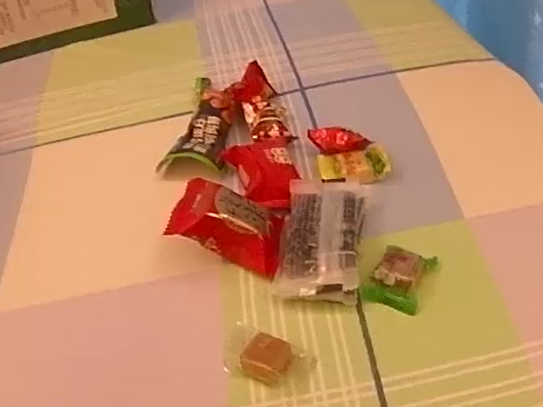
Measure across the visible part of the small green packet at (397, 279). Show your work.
Actual size: about 3.2 cm
Endpoints: (388, 305), (408, 250)
Size in the image = sqrt((408 - 388)^2 + (305 - 250)^2) = 59 px
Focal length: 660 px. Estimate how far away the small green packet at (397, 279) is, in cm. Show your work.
Depth = focal length * actual size / size in the image = 660 * 3.2 / 59 = 35.8 cm
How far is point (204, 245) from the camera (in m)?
0.373
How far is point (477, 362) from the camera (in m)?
0.317
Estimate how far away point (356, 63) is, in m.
0.524
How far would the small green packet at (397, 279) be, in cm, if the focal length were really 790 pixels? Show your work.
Depth = focal length * actual size / size in the image = 790 * 3.2 / 59 = 42.8 cm
